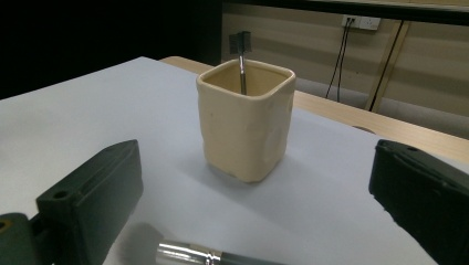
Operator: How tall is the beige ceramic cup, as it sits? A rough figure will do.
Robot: 107 mm
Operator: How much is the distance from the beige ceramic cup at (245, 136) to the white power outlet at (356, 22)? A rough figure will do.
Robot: 1282 mm
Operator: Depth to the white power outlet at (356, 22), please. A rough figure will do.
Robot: 1203 mm
